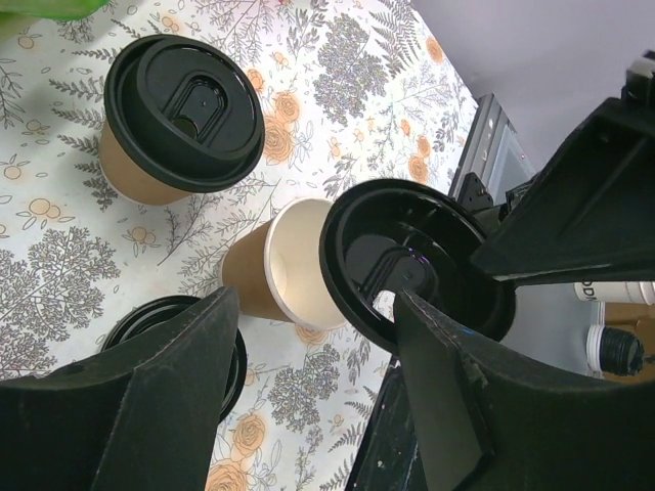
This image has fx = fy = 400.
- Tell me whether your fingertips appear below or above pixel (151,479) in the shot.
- The fingertips appear above pixel (151,479) in the shot.
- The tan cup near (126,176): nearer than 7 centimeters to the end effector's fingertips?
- no
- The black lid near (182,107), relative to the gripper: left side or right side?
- Left for the black lid near (182,107).
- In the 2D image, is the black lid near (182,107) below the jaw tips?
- No.
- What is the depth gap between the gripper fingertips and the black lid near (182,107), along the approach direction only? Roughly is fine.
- Roughly 11 centimeters.
